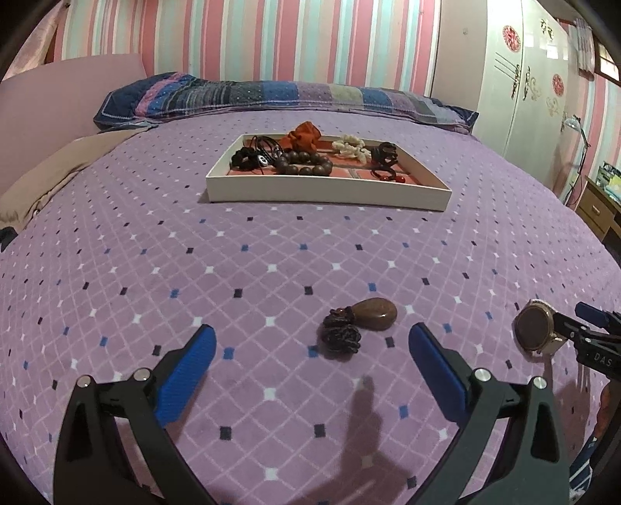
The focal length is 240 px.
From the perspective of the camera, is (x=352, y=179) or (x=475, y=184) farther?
(x=475, y=184)

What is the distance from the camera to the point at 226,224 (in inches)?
9.53

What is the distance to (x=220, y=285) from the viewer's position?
17.9 cm

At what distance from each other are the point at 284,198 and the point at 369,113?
3.385 ft

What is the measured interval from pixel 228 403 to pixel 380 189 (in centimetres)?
27.6

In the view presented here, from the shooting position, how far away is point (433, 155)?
572 millimetres

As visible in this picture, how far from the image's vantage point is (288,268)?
0.199 meters

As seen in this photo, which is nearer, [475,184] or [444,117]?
[475,184]

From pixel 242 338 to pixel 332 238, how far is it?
133 millimetres

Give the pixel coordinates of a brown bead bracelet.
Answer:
(307,163)

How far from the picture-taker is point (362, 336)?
6.13 inches

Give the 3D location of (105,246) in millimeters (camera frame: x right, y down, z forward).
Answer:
(-233, -10, 197)

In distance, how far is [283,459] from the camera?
0.094 meters

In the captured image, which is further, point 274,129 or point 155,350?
point 274,129

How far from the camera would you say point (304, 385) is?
0.128 m

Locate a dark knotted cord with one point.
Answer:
[342,336]

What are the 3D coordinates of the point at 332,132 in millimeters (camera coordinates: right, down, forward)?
(59, -341, 605)

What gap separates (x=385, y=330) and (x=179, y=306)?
15.4cm

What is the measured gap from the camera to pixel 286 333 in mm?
153
